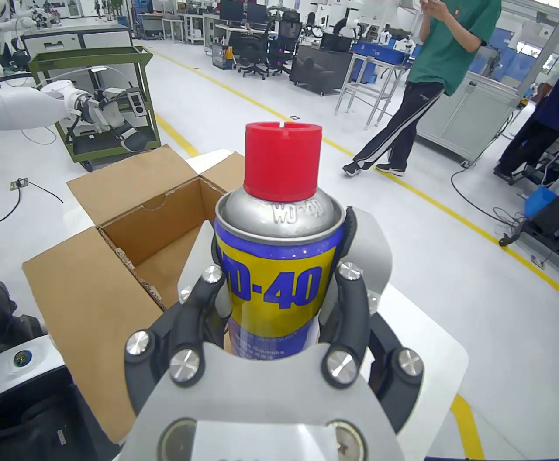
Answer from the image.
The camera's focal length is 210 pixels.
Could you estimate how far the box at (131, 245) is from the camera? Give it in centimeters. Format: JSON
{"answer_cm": 44.5}
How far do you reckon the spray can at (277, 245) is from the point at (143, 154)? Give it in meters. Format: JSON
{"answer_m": 0.521}
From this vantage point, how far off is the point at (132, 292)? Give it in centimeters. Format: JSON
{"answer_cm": 29.6}
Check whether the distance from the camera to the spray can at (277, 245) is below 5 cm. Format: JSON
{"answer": false}
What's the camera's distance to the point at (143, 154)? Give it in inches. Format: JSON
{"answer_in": 18.7}
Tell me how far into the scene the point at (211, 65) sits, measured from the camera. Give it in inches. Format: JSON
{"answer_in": 166.7}
